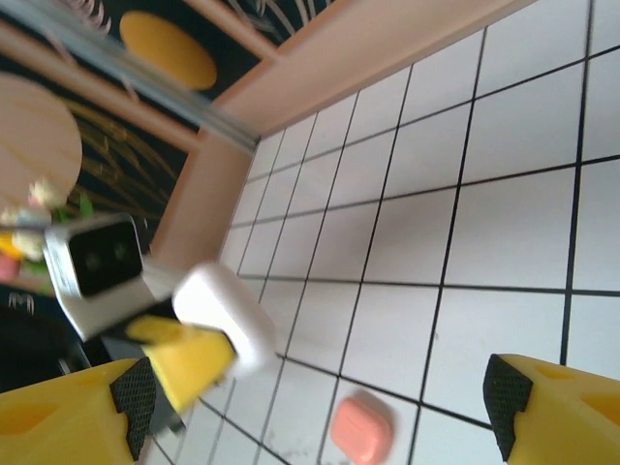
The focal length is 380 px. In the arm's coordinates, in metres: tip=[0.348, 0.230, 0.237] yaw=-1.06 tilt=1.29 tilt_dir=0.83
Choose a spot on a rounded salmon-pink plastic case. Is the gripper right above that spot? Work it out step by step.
Rounded salmon-pink plastic case: at (362, 433)
Where the gripper would land: right of the image
Offset right in the image ≈ -0.168 m
Offset up in the image ≈ 0.042 m
Image right, in the arm's axes = (cos(yaw), sin(yaw)) = (cos(-1.06), sin(-1.06)) = (0.489, -0.872)
Image up, in the arm's axes = (-sin(yaw), cos(yaw)) = (0.872, 0.489)
Move = offset right · image right + offset up · image up = -0.168 · (0.489, -0.872) + 0.042 · (0.872, 0.489) = (-0.046, 0.167) m
New position = tip + move = (0.348, 0.230) + (-0.046, 0.167) = (0.302, 0.397) m
Distance to move = √((-0.046)² + 0.167²) = 0.173 m
Lined up (within 0.02 m)? 0.173 ≥ 0.02, so no
